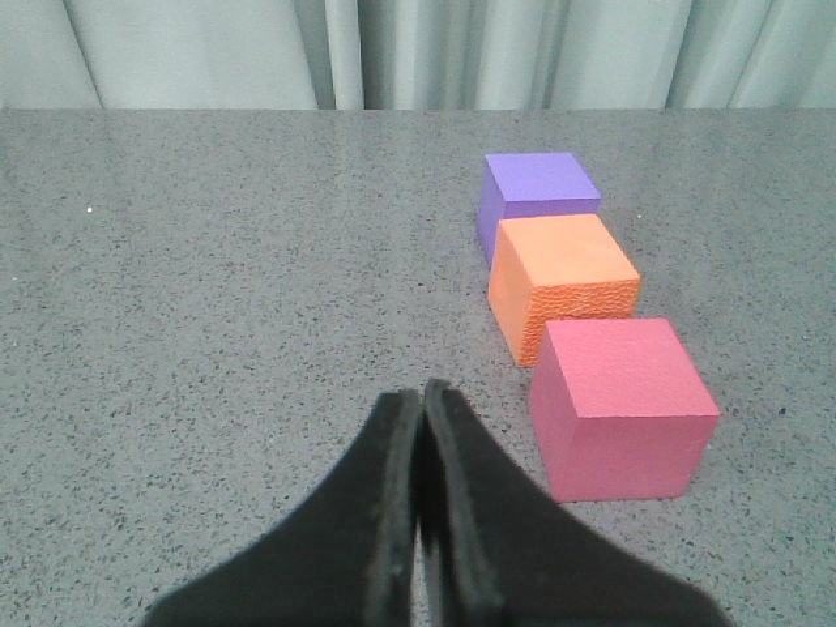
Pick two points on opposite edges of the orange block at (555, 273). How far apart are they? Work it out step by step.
Real size ≈ 8.2 cm
Opposite edges: (491, 306), (615, 243)
Size in pixels = √((615 − 491)² + (306 − 243)²) = 139 px
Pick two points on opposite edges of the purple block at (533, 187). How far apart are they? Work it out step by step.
Real size ≈ 7.4 cm
Opposite edges: (479, 216), (579, 164)
Size in pixels = √((579 − 479)² + (216 − 164)²) = 113 px
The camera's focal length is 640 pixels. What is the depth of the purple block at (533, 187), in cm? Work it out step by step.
Depth = focal length × real size ÷ size in pixels = 640 × 7.4 ÷ 113 = 41.9 cm
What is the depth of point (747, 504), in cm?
29.5
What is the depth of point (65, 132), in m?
0.559
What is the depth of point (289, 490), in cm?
29.1
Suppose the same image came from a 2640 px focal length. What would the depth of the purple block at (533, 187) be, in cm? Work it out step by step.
Depth = focal length × real size ÷ size in pixels = 2640 × 7.4 ÷ 113 = 172.9 cm
